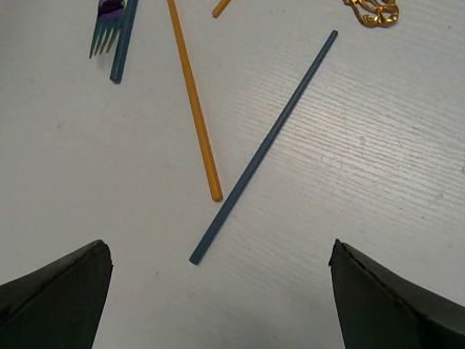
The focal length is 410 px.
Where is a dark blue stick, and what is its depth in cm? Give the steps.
Position in the image: (256, 160)
Edges: (192, 263), (337, 31)
Apparent span = √((337 − 192)² + (263 − 31)²) = 274 px
True span ≈ 18.8 cm
Depth = focal length × true span / apparent span = 410 × 18.8 / 274 = 28.1 cm
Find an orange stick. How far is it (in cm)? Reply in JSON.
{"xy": [210, 167], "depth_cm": 29.4}
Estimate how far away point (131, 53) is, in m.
0.32
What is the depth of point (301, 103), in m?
0.28
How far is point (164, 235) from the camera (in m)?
0.30
